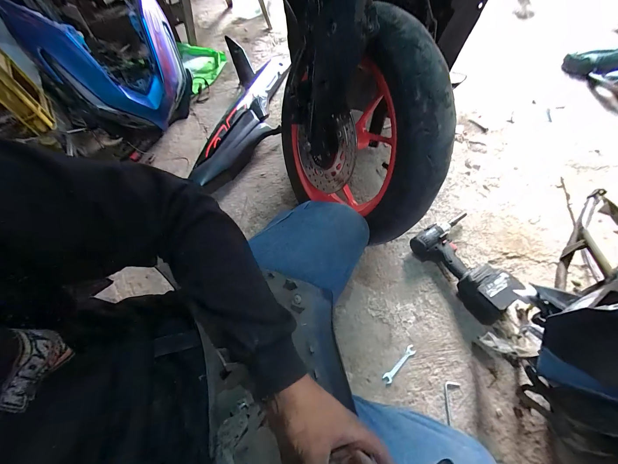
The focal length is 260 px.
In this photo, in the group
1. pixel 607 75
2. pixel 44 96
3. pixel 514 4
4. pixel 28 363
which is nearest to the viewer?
pixel 28 363

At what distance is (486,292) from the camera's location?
0.617m

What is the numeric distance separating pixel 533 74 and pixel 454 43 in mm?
880

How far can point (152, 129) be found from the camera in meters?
0.973

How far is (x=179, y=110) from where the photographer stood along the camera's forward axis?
1.038m

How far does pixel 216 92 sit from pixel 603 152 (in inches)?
60.88

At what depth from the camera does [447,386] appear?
58.2 cm

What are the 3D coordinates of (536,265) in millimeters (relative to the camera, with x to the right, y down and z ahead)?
(631, 93, 732)

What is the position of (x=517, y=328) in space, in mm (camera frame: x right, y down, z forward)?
(505, 235, 639)

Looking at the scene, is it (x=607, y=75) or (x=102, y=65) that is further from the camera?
(x=607, y=75)

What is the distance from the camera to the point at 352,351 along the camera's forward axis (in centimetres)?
63.2

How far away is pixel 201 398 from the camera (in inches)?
11.60

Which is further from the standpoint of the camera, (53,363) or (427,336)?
(427,336)

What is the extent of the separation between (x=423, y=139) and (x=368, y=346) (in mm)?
475

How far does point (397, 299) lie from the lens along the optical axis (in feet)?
2.270

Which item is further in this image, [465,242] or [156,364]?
[465,242]

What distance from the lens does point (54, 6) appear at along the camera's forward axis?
979 mm

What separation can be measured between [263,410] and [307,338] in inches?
3.79

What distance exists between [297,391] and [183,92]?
3.952 feet

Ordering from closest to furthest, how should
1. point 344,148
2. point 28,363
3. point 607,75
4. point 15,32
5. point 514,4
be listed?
1. point 28,363
2. point 344,148
3. point 15,32
4. point 607,75
5. point 514,4

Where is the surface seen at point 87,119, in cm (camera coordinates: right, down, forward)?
(-77.0, -39.1, 91.5)

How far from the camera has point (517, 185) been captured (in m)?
0.884

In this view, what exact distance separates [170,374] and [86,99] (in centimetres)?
99.1
